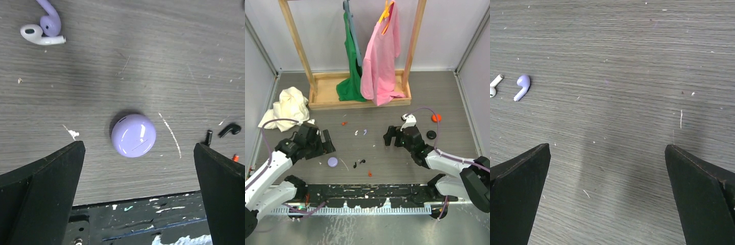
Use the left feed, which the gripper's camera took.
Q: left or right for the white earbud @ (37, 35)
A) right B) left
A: B)
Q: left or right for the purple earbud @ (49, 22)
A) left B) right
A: A)
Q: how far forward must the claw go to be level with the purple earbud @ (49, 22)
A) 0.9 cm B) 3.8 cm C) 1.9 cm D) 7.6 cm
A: D)
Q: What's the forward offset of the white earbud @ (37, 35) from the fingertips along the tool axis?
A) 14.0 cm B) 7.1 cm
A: B)
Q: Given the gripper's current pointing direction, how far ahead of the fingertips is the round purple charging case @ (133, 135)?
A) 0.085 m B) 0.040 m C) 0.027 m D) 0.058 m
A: B)
